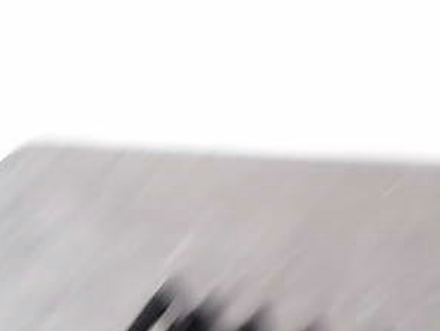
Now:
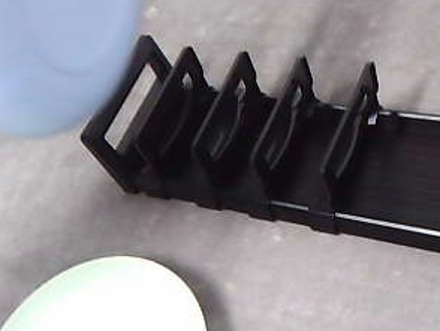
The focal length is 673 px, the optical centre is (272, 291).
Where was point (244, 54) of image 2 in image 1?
[248, 323]
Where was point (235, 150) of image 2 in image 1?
out of view
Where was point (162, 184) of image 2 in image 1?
out of view
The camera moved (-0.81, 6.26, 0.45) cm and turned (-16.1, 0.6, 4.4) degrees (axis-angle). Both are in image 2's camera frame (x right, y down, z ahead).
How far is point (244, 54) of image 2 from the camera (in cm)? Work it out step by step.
Same point in image 1: (248, 323)
Lens distortion: small
Corrected for the turn = (248, 323) rotated by (16.1, -0.6, -4.4) degrees = (235, 133)
Parallax in y = 133 - 54 = 79 px
Pixels from centre = 133 - 291 = -158 px
Depth = (focal length * move down - pixels from centre * move ahead) / parallax = (673 * 6.26 - (-158) * 0.45) / 79 = (4212.98 - (-71.1)) / 79 = 4284.08 / 79 = 54.2 cm
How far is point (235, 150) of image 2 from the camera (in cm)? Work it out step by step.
Same point in image 1: out of view, so can't triangulate
Depth by eye ~ 57.6 cm
